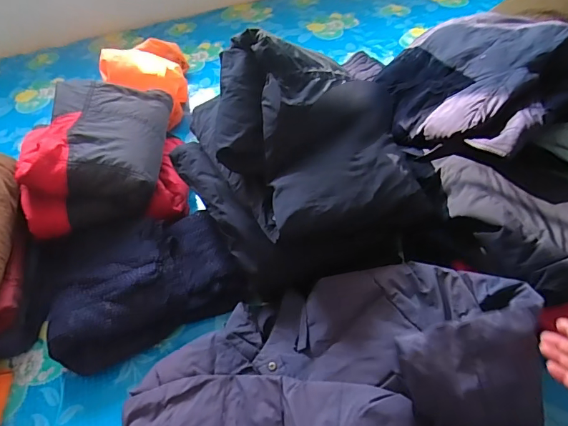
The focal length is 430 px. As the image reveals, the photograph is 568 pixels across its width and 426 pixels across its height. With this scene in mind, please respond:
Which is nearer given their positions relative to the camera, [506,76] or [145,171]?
[506,76]

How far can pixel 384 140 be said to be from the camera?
787 mm

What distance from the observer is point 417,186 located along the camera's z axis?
73.9 centimetres

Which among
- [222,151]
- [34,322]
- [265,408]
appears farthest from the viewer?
[34,322]

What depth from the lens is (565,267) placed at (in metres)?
0.632

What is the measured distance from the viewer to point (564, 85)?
2.331ft

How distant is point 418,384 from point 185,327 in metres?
0.430

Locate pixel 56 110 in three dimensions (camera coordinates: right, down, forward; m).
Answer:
(-0.487, -0.219, 0.912)

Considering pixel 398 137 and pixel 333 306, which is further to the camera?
pixel 398 137

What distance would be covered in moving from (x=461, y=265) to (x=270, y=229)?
0.357 metres

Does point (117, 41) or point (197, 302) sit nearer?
point (197, 302)

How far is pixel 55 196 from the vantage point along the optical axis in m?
0.836

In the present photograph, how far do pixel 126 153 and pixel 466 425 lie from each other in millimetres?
745

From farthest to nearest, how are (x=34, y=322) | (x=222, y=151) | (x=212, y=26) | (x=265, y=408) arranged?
(x=212, y=26), (x=34, y=322), (x=222, y=151), (x=265, y=408)

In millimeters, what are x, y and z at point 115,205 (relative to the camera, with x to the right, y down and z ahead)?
(-332, -15, 841)

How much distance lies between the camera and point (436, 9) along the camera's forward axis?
1526mm

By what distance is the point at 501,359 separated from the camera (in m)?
0.601

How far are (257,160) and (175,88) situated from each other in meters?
0.558

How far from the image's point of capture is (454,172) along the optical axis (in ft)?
2.512

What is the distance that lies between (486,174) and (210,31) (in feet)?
3.795

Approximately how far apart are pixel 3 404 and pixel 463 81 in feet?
3.277

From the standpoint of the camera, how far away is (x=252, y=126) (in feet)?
2.374

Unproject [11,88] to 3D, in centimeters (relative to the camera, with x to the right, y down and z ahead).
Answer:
(-88.6, -40.5, 138.6)
